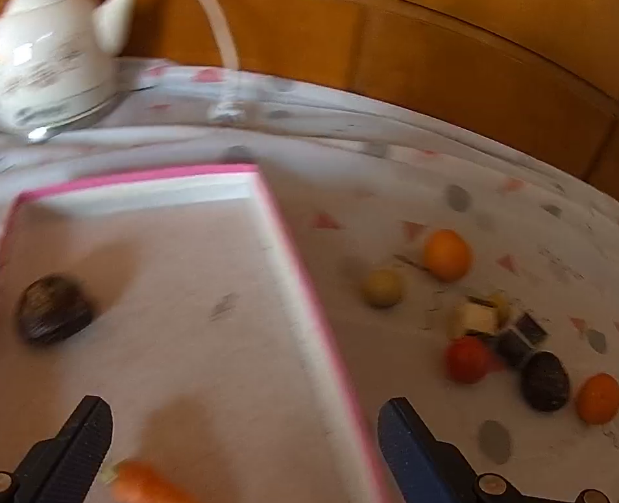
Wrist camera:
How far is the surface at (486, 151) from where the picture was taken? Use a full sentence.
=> From the lens, the surface at (486, 151) is about 19.1 inches away.
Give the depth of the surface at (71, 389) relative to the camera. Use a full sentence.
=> From the viewpoint of this photo, the surface at (71, 389) is 6.9 inches away.
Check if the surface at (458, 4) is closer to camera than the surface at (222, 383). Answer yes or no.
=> No
